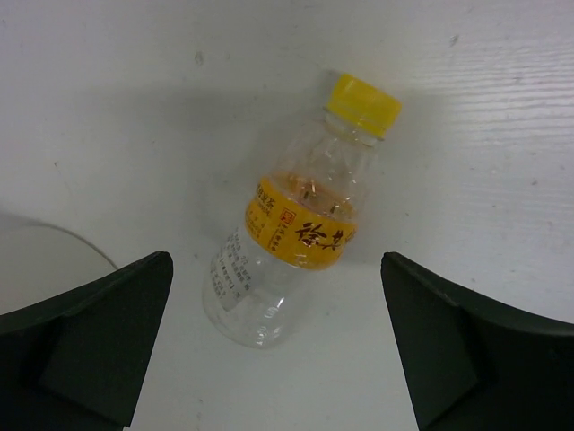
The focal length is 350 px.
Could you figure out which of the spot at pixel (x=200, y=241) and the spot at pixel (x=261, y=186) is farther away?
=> The spot at pixel (x=200, y=241) is more distant.
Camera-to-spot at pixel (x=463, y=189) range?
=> It's 185 millimetres away.
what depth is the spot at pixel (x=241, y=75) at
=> I'd say 194 millimetres.
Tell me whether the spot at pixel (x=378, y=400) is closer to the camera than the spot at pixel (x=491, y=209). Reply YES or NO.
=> NO
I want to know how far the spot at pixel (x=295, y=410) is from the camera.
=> Its depth is about 288 millimetres.
